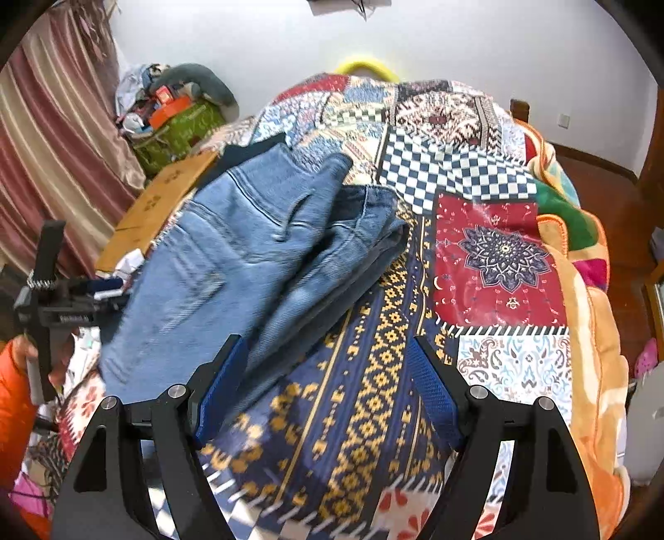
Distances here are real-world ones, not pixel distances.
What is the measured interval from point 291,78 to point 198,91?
0.598m

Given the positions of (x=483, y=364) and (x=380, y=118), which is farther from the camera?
(x=380, y=118)

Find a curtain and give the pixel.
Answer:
(54,158)

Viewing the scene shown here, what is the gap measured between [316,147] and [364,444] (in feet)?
1.300

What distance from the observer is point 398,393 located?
158 millimetres

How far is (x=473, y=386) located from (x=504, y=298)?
20.3 centimetres

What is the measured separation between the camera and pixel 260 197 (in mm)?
184

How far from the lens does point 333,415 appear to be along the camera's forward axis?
14.5cm

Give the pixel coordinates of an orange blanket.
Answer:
(589, 332)

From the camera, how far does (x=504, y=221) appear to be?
0.928ft

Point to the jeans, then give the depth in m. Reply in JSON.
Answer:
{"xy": [249, 258], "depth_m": 0.154}

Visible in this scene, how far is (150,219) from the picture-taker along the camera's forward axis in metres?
0.629

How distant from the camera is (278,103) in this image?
0.628 m

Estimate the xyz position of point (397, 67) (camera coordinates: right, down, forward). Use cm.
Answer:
(39.8, -112.4, 100.9)

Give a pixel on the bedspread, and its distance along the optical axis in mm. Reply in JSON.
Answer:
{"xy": [374, 374], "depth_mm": 166}

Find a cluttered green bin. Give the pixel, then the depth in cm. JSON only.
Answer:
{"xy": [179, 129], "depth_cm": 116.7}

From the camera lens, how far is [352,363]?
6.72 inches

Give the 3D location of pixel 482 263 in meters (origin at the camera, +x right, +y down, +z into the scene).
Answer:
(0.181, -0.013, 0.255)

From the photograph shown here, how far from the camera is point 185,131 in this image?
3.954ft

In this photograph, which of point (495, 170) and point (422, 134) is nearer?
point (495, 170)

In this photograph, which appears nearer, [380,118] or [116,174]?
[380,118]

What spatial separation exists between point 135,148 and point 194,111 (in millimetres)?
545
